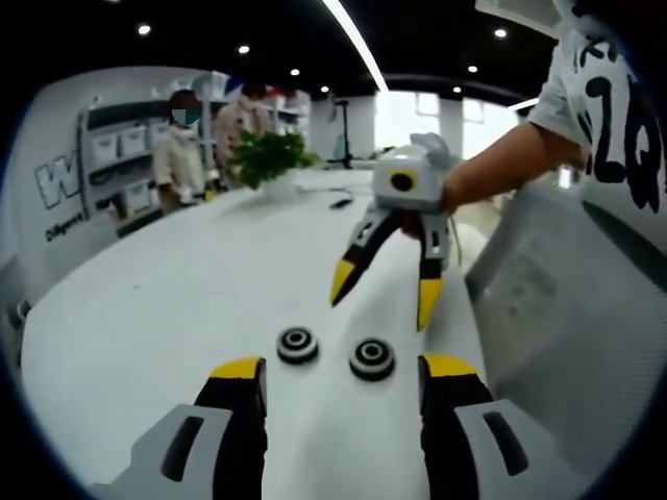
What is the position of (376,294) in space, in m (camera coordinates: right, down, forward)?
(0.051, 0.051, 0.305)

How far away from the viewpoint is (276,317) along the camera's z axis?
0.267m

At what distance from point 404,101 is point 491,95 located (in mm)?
2084

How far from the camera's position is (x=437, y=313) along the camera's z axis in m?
0.261

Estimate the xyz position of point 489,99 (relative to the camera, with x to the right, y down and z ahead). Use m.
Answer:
(3.310, -3.527, 3.157)

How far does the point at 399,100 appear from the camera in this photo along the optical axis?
3.855m

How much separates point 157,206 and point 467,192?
2556 mm

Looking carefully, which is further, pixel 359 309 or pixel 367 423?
pixel 359 309

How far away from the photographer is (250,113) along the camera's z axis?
134.9 cm

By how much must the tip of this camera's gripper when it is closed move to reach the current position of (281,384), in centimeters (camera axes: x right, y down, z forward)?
(-5.8, 6.1, 6.4)

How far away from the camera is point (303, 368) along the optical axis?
19.9 centimetres

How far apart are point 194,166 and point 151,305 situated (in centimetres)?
115.9

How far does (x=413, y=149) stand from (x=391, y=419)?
10.00 inches

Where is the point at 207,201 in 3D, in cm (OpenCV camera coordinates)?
(-70.7, -30.1, 101.2)

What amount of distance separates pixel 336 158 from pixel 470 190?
6.575 feet

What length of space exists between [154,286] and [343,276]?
37.6cm

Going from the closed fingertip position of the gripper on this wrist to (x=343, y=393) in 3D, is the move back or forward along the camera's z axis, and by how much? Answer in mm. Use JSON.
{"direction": "forward", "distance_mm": 57}

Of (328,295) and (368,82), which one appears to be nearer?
(328,295)

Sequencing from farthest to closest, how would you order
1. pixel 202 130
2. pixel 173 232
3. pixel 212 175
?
pixel 202 130
pixel 212 175
pixel 173 232

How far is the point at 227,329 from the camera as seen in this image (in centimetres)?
24.2

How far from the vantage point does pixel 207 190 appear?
123.8 centimetres

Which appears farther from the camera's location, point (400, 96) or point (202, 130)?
point (400, 96)

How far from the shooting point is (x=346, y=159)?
6.917 feet

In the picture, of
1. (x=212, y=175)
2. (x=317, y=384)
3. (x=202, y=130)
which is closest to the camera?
(x=317, y=384)

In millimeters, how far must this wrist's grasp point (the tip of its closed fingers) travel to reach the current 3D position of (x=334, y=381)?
90

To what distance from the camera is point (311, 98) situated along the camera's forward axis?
4.050 m

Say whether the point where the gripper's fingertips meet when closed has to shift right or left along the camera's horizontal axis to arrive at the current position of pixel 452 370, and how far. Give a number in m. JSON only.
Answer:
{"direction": "right", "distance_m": 0.046}
